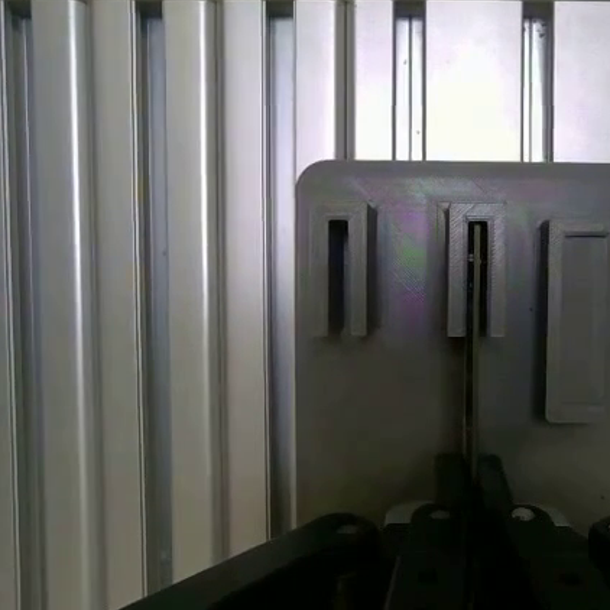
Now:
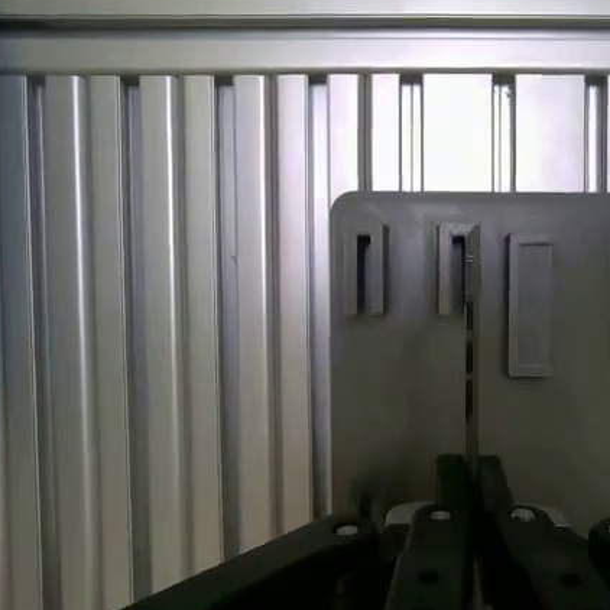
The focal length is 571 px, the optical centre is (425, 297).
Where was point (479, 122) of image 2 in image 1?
[503, 66]
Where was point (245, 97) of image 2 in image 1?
[178, 29]
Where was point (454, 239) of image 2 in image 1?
[471, 226]
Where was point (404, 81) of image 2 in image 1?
[399, 11]
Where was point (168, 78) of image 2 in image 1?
[71, 3]
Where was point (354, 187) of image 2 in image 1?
[330, 155]
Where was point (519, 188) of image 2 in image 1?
[558, 158]
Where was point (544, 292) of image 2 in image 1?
[596, 303]
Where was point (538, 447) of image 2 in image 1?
[584, 518]
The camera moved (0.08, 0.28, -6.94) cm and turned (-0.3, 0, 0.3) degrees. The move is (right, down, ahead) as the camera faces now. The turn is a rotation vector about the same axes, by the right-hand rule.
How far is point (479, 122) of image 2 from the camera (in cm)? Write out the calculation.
Match in image 1: (503, 66)
Lens distortion: small
With the camera's turn undone = (503, 66) rotated by (0.3, 0, -0.3) degrees = (502, 62)
Shift in y = 62 - 122 = -60 px
Pixels from centre = 62 - 297 = -235 px
Depth = (focal length * move down - pixels from centre * move ahead) / shift = (571 * 0.28 - (-235) * (-6.94)) / (-60) = (159.88 - 1630.9) / (-60) = -1471.02 / (-60) = 24.5 cm
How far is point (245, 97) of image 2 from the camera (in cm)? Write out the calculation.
Match in image 1: (178, 29)
Lens distortion: small
With the camera's turn undone = (178, 29) rotated by (0.3, 0, -0.3) degrees = (176, 27)
Shift in y = 27 - 97 = -70 px
Pixels from centre = 27 - 297 = -270 px
Depth = (focal length * move down - pixels from centre * move ahead) / shift = (571 * 0.28 - (-270) * (-6.94)) / (-70) = (159.88 - 1873.8) / (-70) = -1713.92 / (-70) = 24.5 cm
